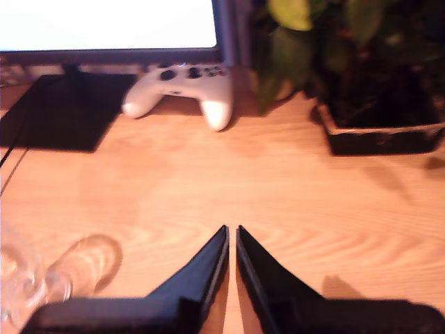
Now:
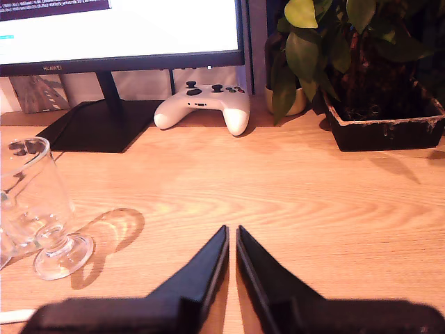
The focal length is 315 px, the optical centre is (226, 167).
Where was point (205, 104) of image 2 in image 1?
[181, 92]
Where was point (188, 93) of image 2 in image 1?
[160, 76]
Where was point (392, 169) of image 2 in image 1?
[384, 183]
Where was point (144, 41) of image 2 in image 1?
[102, 32]
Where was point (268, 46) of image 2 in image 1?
[252, 21]
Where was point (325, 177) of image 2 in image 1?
[313, 194]
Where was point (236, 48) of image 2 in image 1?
[212, 44]
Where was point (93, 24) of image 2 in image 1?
[36, 10]
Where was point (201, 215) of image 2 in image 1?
[182, 245]
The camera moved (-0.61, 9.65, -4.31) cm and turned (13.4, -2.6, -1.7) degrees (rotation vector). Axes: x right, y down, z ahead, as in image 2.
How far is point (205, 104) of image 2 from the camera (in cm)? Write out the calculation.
In image 1: (181, 92)
Lens distortion: small
Corrected for the turn = (181, 92) rotated by (-13.4, 2.6, 1.7) degrees = (198, 166)
Parallax in y = 166 − 104 = 62 px
Pixels from centre = 166 − 167 = -1 px
Depth = (focal length × move down − pixels from centre × move ahead) / parallax = (315 × 9.65 − (-1) × (-4.31)) / 62 = (3039.75 − 4.31) / 62 = 3035.44 / 62 = 49.0 cm
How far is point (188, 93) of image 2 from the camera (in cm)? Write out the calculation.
In image 1: (160, 76)
Lens distortion: small
Corrected for the turn = (160, 76) rotated by (-13.4, 2.6, 1.7) degrees = (179, 151)
Parallax in y = 151 − 93 = 58 px
Pixels from centre = 151 − 167 = -16 px
Depth = (focal length × move down − pixels from centre × move ahead) / parallax = (315 × 9.65 − (-16) × (-4.31)) / 58 = (3039.75 − 68.96) / 58 = 2970.79 / 58 = 51.2 cm
